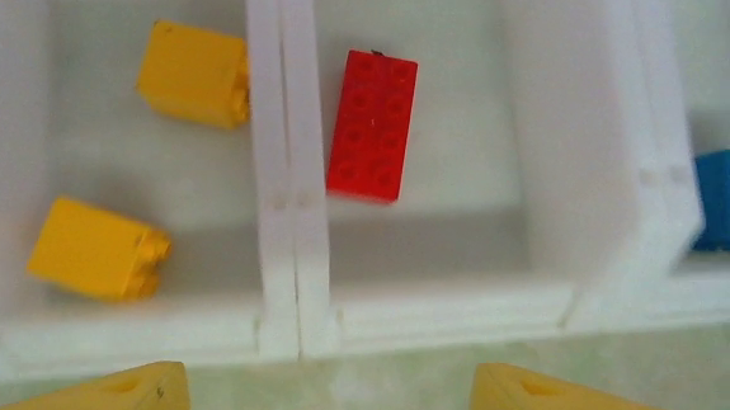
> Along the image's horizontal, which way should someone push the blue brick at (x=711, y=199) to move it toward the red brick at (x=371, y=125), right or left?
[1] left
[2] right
1
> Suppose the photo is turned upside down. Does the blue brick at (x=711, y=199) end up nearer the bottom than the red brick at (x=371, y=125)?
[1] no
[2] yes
1
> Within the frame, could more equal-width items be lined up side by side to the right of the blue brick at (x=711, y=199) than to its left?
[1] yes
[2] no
2
